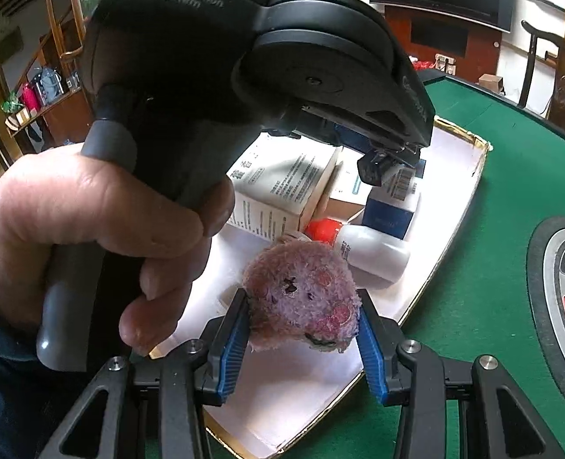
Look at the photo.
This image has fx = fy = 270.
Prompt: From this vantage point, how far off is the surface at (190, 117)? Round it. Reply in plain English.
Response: The distance between the lens and the surface at (190, 117) is 8 centimeters.

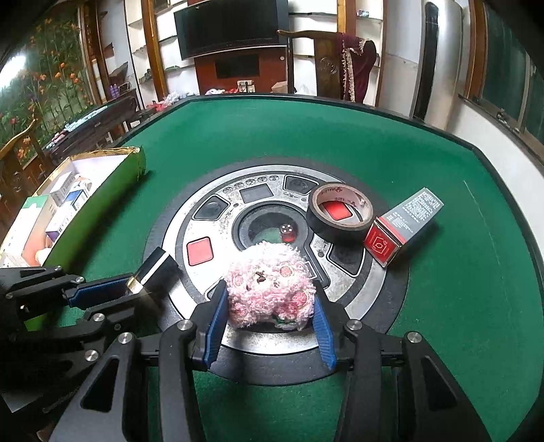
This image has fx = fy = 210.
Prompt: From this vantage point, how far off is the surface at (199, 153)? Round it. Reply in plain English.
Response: The distance between the lens and the surface at (199, 153) is 28 centimeters.

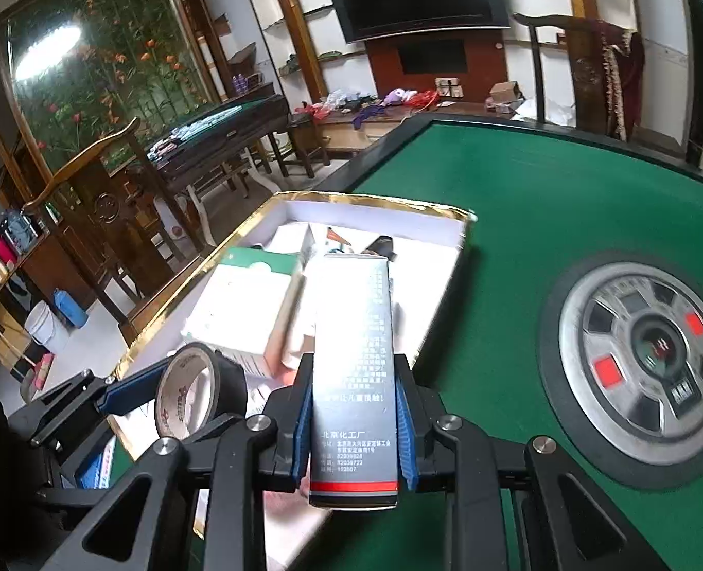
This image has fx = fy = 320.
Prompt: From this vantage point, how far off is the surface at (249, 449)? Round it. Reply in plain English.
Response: The distance between the lens and the surface at (249, 449) is 7 centimeters.

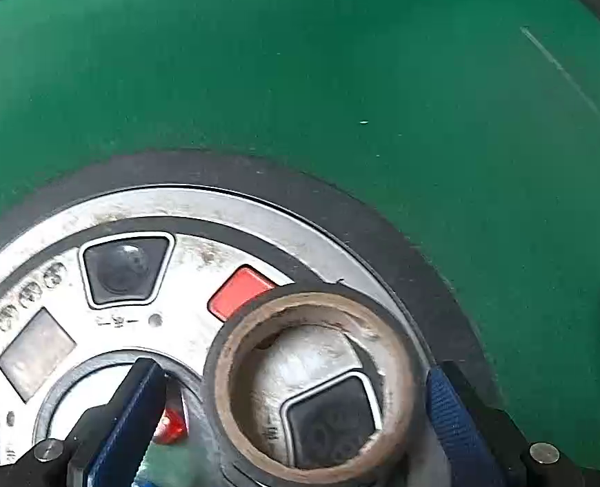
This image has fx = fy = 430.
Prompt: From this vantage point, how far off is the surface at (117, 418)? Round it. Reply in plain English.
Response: The distance between the lens and the surface at (117, 418) is 8 centimeters.

